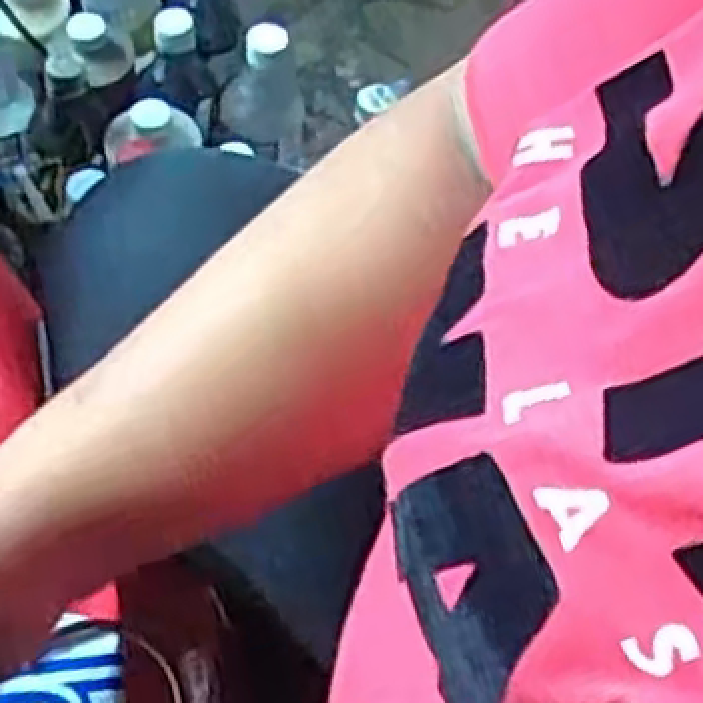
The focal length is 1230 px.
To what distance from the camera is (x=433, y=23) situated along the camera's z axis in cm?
124.5

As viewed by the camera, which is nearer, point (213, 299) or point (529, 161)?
point (529, 161)

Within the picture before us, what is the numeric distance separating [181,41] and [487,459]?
0.770 metres

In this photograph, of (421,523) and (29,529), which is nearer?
(421,523)

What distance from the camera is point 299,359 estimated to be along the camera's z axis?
388 mm

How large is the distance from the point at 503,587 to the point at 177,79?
0.785 meters

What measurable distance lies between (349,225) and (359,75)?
842mm

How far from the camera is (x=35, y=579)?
0.393 metres

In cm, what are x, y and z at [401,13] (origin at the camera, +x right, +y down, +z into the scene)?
(5.1, -34.5, 123.2)

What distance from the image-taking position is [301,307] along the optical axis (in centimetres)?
38.1

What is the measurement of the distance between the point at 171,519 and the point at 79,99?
0.582 meters

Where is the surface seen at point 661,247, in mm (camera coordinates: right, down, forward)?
(56, -19, 225)

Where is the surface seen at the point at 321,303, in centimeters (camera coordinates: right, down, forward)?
(-1.0, -1.5, 38.3)

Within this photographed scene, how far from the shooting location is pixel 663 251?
0.736ft

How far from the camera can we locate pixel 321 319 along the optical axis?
0.385 m

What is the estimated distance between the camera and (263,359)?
0.386m

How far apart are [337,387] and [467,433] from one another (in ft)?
0.538

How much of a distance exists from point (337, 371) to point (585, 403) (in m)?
0.180

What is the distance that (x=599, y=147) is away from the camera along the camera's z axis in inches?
10.02

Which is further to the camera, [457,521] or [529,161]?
[529,161]

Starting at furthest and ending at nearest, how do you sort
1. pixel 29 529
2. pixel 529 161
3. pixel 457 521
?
pixel 29 529 → pixel 529 161 → pixel 457 521

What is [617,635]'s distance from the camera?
8.21 inches

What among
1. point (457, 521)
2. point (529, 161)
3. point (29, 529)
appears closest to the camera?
point (457, 521)
